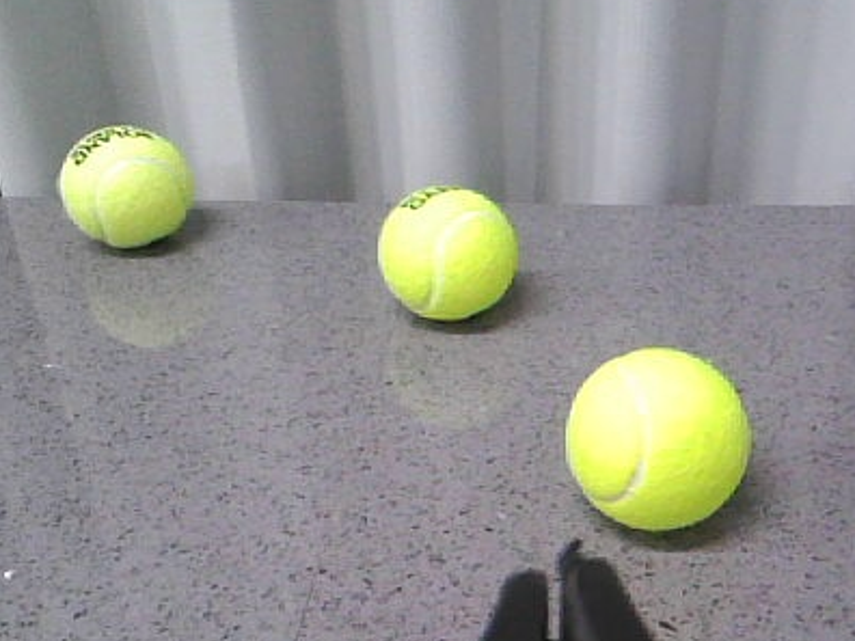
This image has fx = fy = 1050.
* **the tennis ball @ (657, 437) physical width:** 67 millimetres
